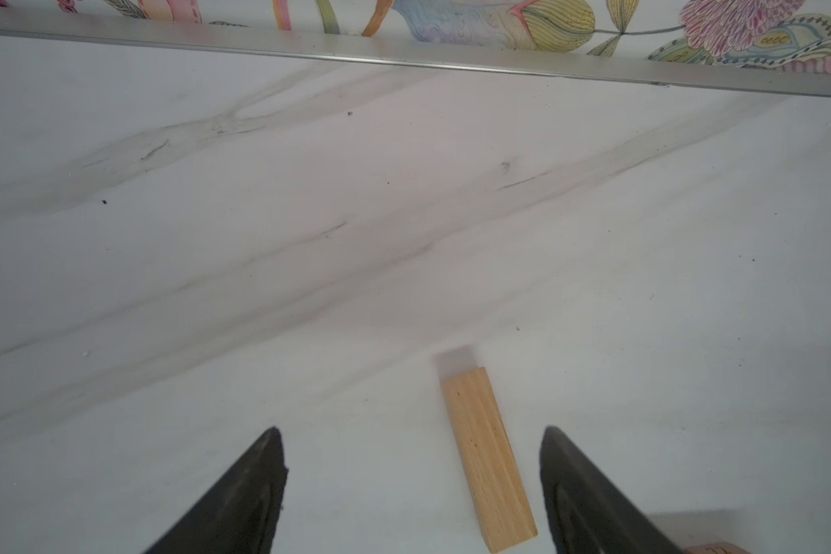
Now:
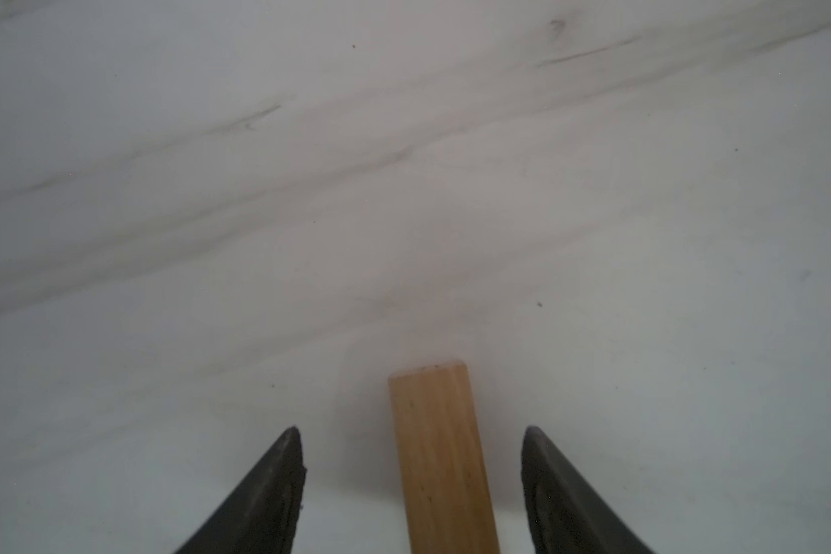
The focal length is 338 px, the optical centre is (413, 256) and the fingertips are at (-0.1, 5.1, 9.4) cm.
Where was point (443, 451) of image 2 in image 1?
[479, 417]
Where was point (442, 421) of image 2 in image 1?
[476, 400]
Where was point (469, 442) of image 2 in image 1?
[493, 410]
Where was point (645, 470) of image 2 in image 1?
[588, 414]
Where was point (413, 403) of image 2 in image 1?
[458, 393]
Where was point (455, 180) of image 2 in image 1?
[461, 260]
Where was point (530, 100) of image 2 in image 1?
[497, 210]
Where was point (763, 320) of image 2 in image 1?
[641, 324]
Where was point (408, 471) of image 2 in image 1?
[460, 431]
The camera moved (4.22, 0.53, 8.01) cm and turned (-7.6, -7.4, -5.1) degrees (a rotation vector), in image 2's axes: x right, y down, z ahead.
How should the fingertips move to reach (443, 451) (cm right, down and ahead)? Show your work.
Same point in image 1: (479, 417)
Lens distortion: small
With the camera's turn undone = (479, 417) rotated by (7.6, 7.4, 5.1) degrees = (508, 376)
Parallax in y = 376 − 451 = -75 px
Pixels from centre = 376 − 256 = 120 px
Depth = (focal length × move down − pixels from centre × move ahead) ÷ parallax = (338 × 0.53 − 120 × 8.01) ÷ (-75) = (179.14 − 961.2) ÷ (-75) = -782.06 ÷ (-75) = 10.4 cm
Right of the camera ≈ 0.9 cm
Down from the camera ≈ 5.6 cm
From the fingertips = (right, down, depth) − fingertips = (0.9, 5.6, 10.4) − (-0.1, 5.1, 9.4) = (1.0, 0.5, 1.0) cm
Is that point where the fingertips would close? maybe
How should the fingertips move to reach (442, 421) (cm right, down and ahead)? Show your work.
Same point in image 1: (476, 400)
Lens distortion: small
With the camera's turn undone = (476, 400) rotated by (7.6, 7.4, 5.1) degrees = (507, 360)
Parallax in x = 507 − 442 = 65 px
Pixels from centre = 507 − 413 = 94 px
Depth = (focal length × move right − pixels from centre × move ahead) ÷ parallax = (338 × 4.22 − 94 × 8.01) ÷ 65 = (1426.36 − 752.94) ÷ 65 = 673.42 ÷ 65 = 10.4 cm
Right of the camera ≈ 0.9 cm
Down from the camera ≈ 4.8 cm
From the fingertips = (right, down, depth) − fingertips = (0.9, 4.8, 10.4) − (-0.1, 5.1, 9.4) = (1.0, -0.3, 1.0) cm
Is that point where the fingertips would close? maybe
